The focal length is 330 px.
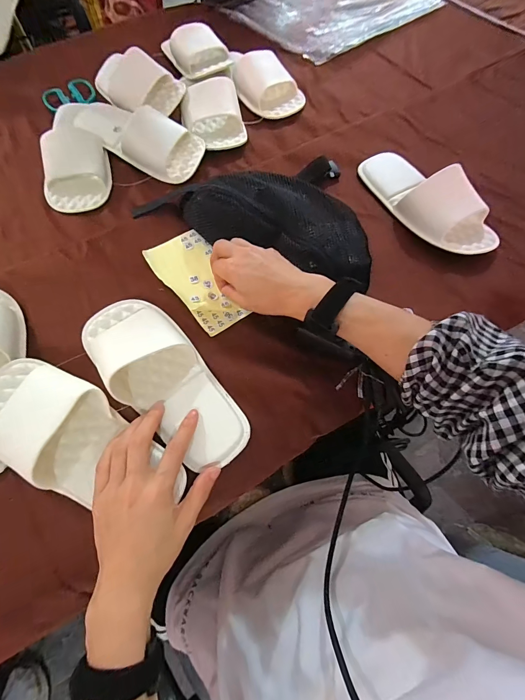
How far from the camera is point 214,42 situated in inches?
24.43

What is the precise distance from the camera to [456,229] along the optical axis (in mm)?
468

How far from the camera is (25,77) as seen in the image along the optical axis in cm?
65.3

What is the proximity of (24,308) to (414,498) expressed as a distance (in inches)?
26.85

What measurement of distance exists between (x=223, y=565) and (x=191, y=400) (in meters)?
0.243

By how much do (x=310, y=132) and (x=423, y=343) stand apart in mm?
491

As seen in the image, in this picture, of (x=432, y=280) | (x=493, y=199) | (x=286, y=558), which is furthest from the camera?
(x=493, y=199)

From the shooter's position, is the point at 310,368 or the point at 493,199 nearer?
the point at 310,368

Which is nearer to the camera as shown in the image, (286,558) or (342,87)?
(286,558)

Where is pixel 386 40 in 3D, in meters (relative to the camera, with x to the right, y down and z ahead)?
(0.272, -0.681, 0.728)

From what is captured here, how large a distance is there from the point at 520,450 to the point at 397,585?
203 millimetres

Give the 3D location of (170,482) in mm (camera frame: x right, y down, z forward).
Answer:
(-85, 122, 306)

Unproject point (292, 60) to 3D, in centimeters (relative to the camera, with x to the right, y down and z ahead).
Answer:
(5.9, -57.3, 65.5)

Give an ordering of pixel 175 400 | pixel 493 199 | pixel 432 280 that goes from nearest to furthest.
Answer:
pixel 175 400 < pixel 432 280 < pixel 493 199

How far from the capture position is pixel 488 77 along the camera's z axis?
25.64 inches

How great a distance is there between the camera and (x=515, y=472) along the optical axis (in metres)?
0.235

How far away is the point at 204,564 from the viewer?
1.488 feet

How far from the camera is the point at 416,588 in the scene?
1.095 feet

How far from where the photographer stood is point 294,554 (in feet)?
1.311

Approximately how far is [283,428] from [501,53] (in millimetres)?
866

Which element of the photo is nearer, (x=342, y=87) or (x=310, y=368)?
(x=310, y=368)

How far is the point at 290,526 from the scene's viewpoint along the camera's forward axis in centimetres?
45.9

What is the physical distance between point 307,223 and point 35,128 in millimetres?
548
